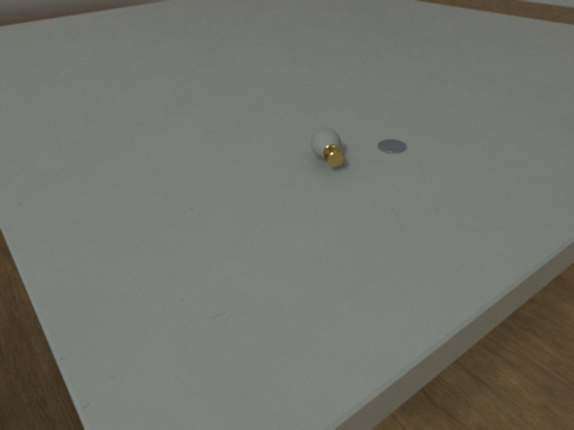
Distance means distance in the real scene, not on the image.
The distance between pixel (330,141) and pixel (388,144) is 6.5cm.
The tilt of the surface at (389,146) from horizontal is 1°.
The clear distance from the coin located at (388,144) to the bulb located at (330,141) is 3.7cm.
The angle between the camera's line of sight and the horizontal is 34°.
